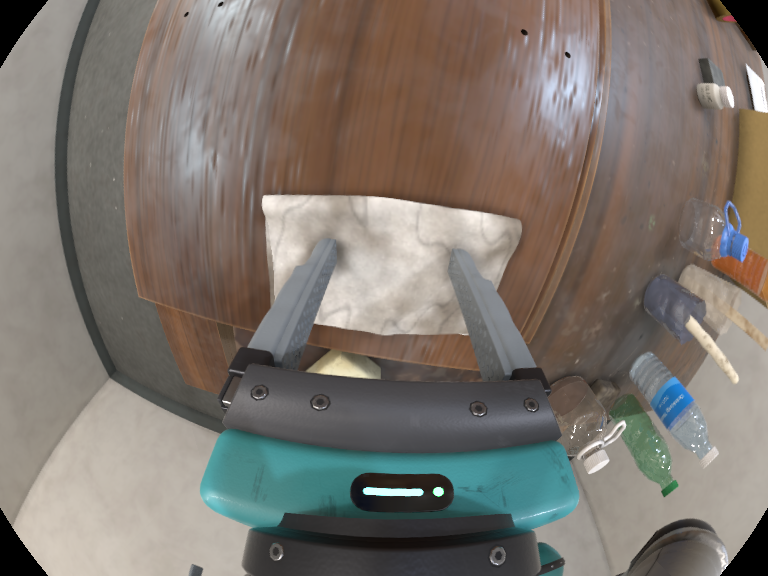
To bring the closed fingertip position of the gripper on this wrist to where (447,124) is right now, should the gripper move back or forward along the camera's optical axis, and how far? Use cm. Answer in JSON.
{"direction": "back", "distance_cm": 3.5}

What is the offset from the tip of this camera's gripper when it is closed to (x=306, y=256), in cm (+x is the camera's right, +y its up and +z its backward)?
(-5.7, 0.0, -0.2)

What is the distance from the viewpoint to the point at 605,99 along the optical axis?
0.131m

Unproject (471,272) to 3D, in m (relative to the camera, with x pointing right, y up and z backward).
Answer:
(0.046, 0.008, -0.135)

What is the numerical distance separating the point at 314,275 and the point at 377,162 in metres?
0.076

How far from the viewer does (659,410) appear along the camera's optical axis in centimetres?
19.8

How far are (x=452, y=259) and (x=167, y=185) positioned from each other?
0.217 metres

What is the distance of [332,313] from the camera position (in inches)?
7.34

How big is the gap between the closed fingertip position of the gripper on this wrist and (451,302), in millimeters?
53

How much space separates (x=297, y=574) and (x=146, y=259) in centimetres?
26.3

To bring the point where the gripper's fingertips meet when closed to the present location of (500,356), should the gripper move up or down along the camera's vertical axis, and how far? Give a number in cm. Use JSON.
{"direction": "down", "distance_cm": 4.5}

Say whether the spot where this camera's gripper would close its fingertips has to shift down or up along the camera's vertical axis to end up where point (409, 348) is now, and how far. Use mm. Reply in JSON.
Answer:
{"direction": "down", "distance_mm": 68}

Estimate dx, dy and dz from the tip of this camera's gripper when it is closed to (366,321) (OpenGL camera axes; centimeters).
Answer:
(-1.8, -4.4, -2.0)

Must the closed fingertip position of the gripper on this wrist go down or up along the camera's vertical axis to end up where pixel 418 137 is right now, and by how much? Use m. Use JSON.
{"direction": "up", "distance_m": 0.066}

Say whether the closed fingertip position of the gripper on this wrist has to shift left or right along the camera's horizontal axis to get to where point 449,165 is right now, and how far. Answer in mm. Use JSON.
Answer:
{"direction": "right", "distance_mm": 33}

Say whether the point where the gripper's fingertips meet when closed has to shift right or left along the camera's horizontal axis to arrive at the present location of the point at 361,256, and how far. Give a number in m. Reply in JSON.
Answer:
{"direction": "left", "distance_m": 0.020}

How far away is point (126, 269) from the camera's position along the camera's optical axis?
1091 millimetres

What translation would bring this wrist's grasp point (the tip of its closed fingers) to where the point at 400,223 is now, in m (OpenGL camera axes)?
(0.004, 0.018, 0.011)

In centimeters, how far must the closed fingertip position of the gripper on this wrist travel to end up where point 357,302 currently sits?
4.3

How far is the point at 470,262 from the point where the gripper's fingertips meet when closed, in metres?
0.048
